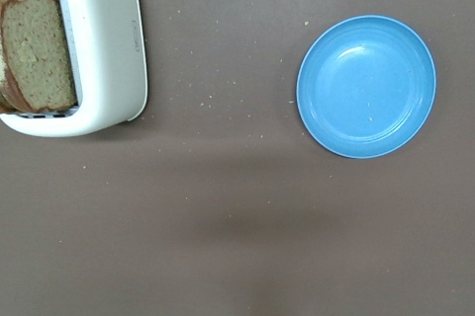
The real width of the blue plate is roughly 199 millimetres.
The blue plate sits 558 millimetres from the camera.
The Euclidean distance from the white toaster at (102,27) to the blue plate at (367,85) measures 355 millimetres.
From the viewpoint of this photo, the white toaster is 408 millimetres away.
